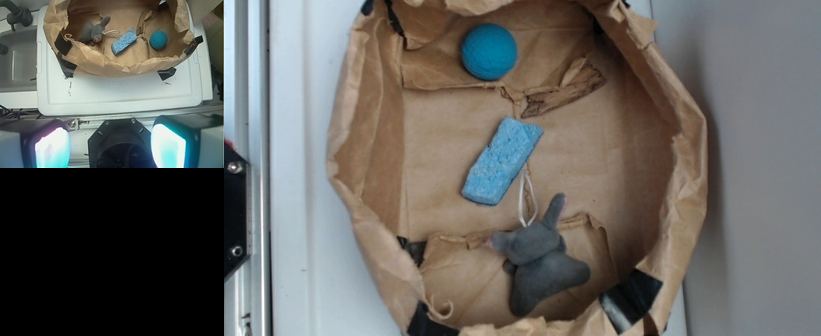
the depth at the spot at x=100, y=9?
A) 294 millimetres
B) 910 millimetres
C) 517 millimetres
A)
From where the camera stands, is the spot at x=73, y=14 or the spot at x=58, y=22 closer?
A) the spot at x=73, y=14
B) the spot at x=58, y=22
B)
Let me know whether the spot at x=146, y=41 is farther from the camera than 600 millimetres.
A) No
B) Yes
A)
